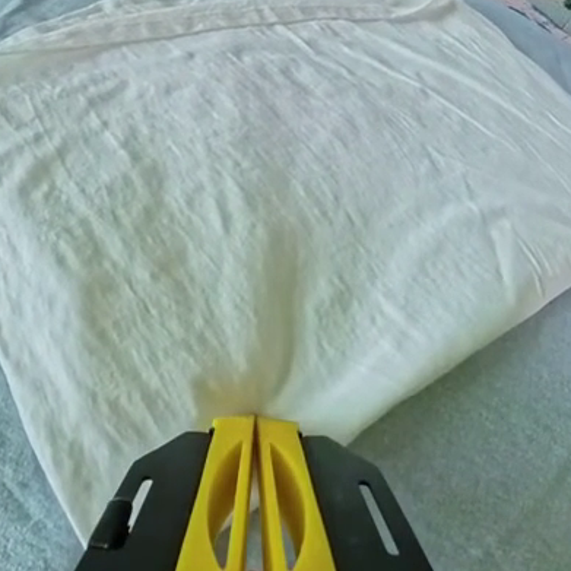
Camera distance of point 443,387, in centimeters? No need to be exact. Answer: 27 cm
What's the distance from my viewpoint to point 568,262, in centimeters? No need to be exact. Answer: 35 cm
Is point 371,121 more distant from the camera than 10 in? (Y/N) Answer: Y
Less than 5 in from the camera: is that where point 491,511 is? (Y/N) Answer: N
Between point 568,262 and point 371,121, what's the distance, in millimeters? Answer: 217 mm
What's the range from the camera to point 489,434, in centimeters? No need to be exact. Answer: 26 cm
